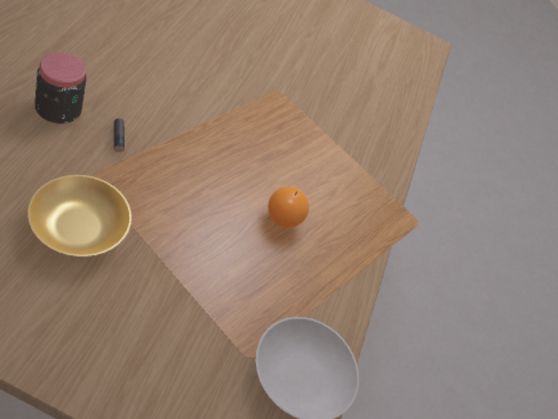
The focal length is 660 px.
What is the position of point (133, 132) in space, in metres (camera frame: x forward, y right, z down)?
(1.168, -0.262, -0.139)

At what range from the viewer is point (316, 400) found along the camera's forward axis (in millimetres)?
966

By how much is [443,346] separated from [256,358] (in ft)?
4.31

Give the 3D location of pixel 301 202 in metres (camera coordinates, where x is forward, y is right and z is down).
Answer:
(1.109, 0.037, -0.013)

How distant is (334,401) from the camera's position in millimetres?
965

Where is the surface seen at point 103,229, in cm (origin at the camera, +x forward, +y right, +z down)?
(102.1, -27.4, 3.1)

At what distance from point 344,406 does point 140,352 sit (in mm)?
299

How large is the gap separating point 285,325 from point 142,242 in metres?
0.26

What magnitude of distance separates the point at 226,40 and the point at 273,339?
2.343ft

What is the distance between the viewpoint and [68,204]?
102.5 cm

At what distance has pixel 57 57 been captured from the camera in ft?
3.53

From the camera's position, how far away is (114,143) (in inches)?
44.10

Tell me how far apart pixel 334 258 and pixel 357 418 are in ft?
2.90

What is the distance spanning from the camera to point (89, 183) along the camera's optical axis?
3.397ft

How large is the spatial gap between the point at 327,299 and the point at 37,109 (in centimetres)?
58.9

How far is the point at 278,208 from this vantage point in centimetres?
110.4

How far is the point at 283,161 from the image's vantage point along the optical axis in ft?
4.08

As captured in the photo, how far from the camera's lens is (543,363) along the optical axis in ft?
7.24
